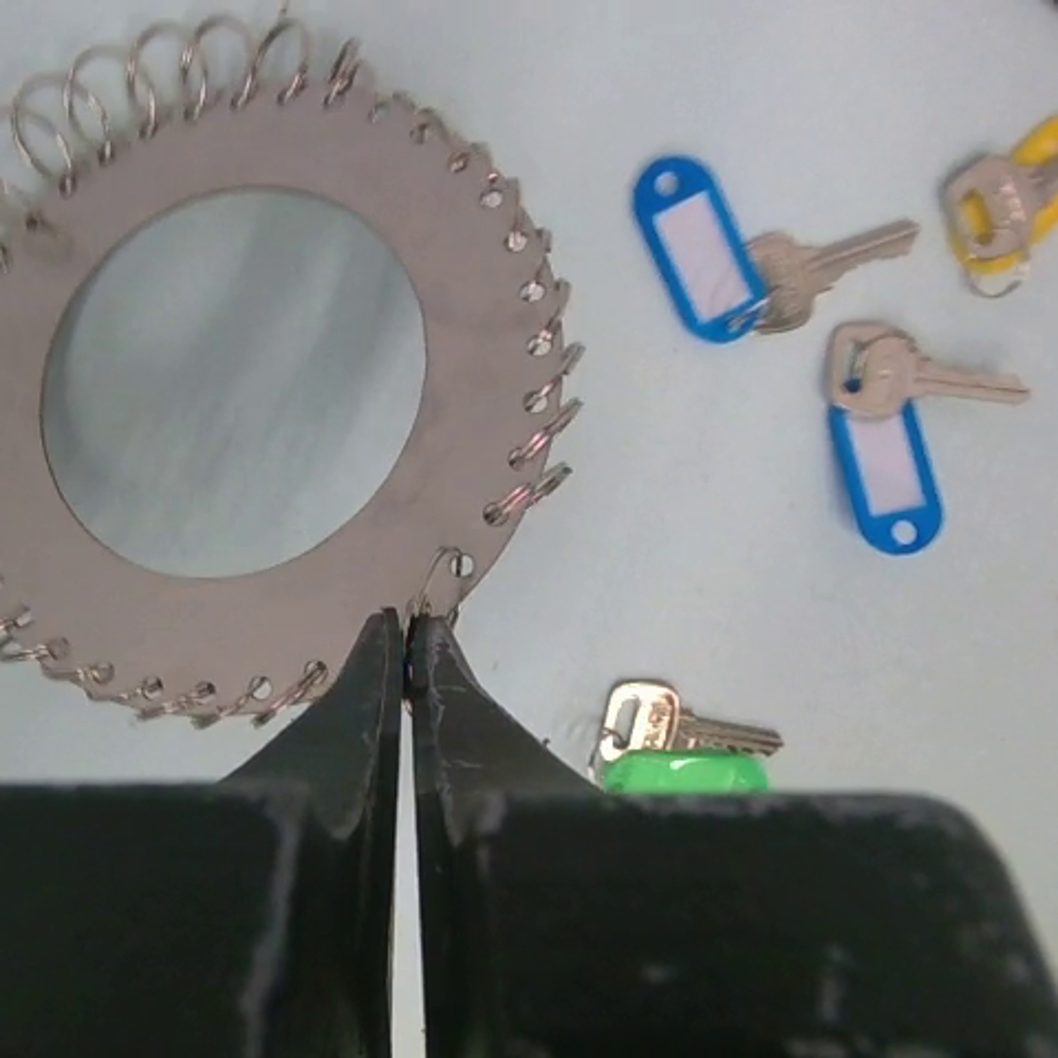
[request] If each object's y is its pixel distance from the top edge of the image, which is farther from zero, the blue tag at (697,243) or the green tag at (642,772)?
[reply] the green tag
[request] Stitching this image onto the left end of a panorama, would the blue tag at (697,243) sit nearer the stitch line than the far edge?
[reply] yes
